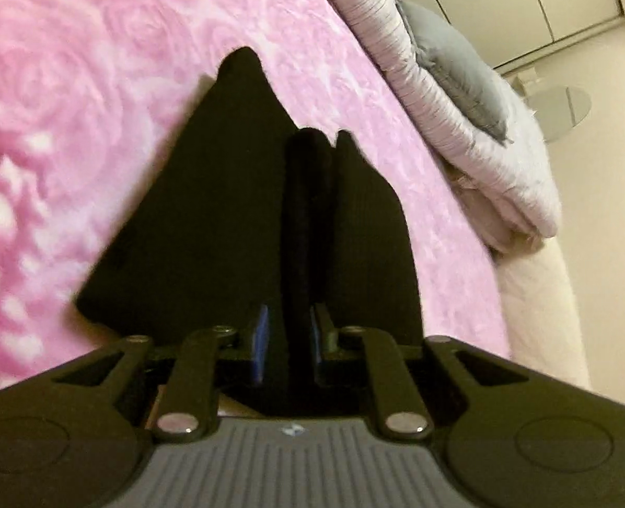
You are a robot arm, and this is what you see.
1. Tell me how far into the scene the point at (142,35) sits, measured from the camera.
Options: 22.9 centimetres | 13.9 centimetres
22.9 centimetres
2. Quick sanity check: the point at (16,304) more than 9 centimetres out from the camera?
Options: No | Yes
Yes
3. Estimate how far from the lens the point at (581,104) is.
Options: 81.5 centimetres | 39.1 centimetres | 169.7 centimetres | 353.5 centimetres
169.7 centimetres
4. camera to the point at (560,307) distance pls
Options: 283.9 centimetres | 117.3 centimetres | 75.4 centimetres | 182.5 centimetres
117.3 centimetres
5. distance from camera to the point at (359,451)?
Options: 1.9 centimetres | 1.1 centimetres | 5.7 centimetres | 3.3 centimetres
5.7 centimetres
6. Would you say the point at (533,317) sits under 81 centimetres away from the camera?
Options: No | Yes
No
